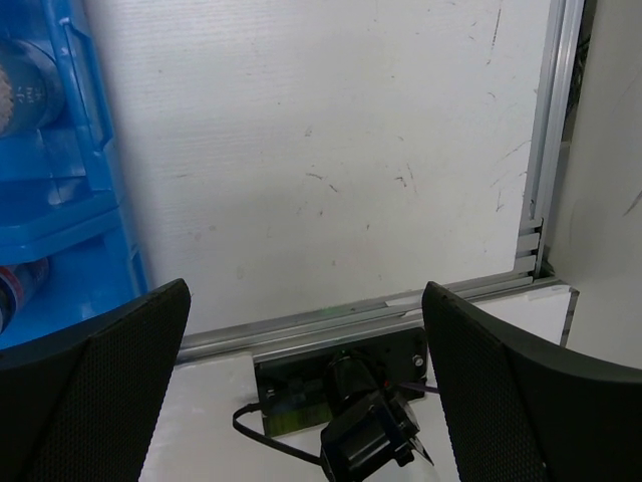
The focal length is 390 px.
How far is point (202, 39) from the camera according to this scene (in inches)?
11.60

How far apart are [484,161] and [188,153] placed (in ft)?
0.932

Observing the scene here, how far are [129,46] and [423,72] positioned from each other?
239 millimetres

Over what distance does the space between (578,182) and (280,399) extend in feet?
1.416

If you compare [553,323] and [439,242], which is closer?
[439,242]

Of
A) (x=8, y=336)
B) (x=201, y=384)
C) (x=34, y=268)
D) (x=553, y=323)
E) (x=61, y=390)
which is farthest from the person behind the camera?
(x=553, y=323)

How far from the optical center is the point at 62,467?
80mm

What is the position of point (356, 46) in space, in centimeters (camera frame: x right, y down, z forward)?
(2.9, -16.6, 32.4)

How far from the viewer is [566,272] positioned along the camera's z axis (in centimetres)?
50.0

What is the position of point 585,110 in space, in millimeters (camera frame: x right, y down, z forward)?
(298, -154, 439)

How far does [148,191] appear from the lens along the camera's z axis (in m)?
0.326

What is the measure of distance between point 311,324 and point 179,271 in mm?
148

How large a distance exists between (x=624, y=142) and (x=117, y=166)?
48.0 cm

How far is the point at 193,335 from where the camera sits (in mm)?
390

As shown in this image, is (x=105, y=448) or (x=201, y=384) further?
(x=201, y=384)

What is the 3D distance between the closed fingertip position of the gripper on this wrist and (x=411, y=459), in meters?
0.215

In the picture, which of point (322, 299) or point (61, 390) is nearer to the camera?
point (61, 390)

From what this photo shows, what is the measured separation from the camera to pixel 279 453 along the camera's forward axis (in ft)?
1.536

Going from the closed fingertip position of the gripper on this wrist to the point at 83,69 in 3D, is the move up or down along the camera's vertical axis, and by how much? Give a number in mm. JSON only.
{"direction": "up", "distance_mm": 130}

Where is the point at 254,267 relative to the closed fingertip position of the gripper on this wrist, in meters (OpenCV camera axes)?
(-0.058, 0.003, 0.227)

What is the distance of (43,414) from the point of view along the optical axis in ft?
0.240

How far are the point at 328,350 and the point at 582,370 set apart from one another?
376mm

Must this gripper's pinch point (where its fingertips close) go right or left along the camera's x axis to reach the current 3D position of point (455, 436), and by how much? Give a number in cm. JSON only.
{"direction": "right", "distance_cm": 4.5}

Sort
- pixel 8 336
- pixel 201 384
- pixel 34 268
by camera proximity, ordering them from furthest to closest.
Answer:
pixel 201 384
pixel 8 336
pixel 34 268

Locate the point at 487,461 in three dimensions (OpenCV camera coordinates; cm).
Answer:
(3.9, 5.1, 9.3)

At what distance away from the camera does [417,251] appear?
1.366 ft

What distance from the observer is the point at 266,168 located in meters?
0.344
